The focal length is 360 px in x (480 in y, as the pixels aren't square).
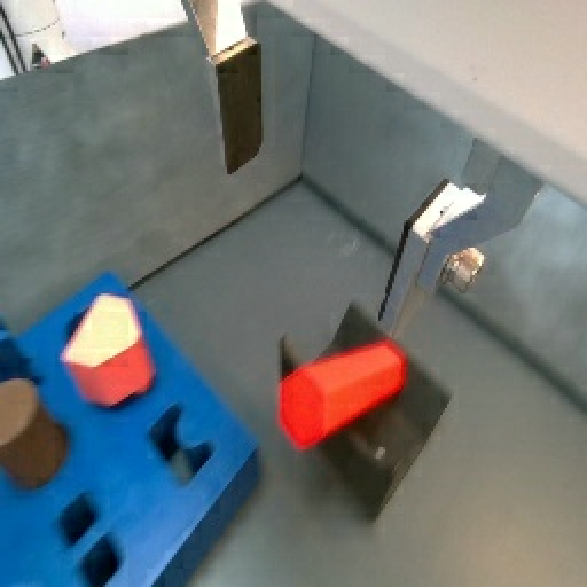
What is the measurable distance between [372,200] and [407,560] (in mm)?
334

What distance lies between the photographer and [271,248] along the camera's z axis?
48.4cm

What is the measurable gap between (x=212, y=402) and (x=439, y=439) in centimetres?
21.5

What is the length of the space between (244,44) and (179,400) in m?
0.24

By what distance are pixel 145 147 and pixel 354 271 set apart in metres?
0.29

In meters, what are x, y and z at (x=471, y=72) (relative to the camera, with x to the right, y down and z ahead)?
(0.033, -0.030, 0.063)

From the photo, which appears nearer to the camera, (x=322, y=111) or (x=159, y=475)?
(x=159, y=475)

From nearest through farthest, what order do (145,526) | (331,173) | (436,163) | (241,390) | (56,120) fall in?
(145,526), (241,390), (56,120), (436,163), (331,173)

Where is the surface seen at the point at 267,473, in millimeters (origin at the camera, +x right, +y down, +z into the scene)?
(-17, 120, 324)

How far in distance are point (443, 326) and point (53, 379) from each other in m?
0.40

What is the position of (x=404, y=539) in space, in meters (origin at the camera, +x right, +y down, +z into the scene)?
(0.098, 0.151, 0.294)

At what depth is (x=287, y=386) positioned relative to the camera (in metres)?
0.24

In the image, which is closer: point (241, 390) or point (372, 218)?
point (241, 390)

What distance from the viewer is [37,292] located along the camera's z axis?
1.269 feet

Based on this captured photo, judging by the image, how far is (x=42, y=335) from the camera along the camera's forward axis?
0.34 meters

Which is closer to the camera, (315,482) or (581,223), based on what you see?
(315,482)

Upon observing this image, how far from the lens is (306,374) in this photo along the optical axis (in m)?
0.23

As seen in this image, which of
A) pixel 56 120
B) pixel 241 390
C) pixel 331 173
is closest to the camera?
pixel 241 390

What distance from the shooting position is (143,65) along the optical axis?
447 mm

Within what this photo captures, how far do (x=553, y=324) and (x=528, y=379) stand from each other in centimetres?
5.1

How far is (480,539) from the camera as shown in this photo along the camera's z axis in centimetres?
29.5

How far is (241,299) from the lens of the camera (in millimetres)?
435

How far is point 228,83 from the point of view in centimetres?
11.9
